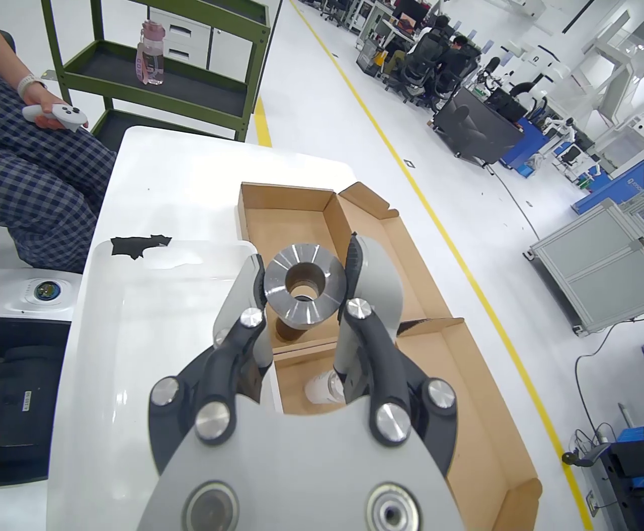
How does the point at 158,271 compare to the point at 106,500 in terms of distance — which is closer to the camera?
the point at 106,500

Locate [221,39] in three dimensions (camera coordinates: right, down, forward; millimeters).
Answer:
(-590, -1365, 1444)

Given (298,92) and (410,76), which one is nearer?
(298,92)

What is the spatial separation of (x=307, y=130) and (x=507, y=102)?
263.9 centimetres

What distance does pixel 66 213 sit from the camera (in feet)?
1.592

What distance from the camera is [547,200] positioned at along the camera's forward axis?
12.056 ft

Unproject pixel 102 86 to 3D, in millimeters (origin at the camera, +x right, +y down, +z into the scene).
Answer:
(-722, -575, 757)

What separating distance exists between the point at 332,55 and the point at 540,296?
13.281 ft

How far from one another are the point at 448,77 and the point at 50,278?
15.806ft

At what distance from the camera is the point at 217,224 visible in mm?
471

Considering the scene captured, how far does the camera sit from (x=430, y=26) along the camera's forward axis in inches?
138.87

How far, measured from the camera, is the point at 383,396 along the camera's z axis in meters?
0.062

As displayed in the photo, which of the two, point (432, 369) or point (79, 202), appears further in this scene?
point (79, 202)

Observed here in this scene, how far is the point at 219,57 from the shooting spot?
1519 millimetres

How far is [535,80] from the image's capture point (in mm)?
2546

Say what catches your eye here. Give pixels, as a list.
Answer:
- metal bushing (305, 288)

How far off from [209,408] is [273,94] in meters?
2.551

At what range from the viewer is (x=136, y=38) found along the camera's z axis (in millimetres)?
1803
